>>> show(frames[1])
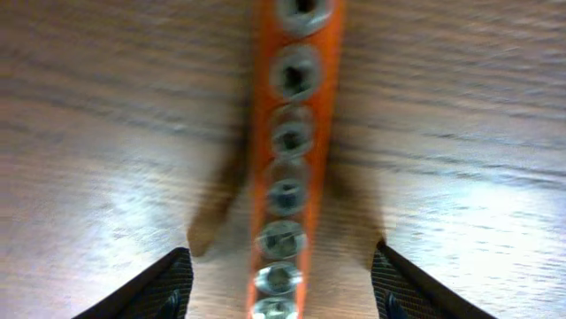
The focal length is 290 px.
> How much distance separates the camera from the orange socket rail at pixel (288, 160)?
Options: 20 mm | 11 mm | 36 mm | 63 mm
63 mm
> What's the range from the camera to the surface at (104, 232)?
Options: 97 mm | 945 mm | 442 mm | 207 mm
97 mm
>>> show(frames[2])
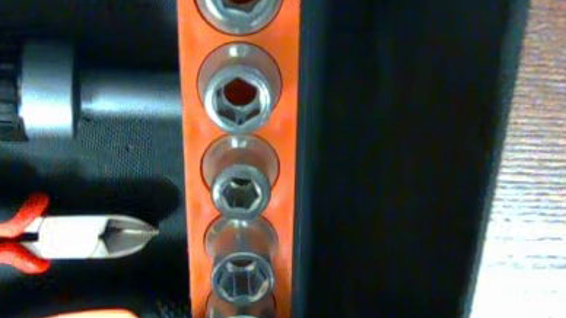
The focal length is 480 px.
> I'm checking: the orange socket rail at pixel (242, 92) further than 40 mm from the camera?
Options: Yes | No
Yes
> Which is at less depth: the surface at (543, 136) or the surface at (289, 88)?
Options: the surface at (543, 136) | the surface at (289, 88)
the surface at (289, 88)
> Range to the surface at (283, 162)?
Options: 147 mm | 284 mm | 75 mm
75 mm
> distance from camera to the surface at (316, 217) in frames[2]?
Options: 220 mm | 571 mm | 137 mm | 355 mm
137 mm
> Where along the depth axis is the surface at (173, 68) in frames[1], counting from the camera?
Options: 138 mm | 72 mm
72 mm
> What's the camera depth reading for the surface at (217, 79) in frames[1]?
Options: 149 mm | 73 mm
73 mm
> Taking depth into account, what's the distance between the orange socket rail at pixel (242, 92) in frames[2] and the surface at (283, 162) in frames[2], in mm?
13 mm.
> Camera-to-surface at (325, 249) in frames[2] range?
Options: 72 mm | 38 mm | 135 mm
135 mm
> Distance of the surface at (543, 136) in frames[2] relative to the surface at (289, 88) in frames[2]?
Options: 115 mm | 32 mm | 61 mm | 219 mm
115 mm
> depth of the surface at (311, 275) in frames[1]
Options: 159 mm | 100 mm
100 mm
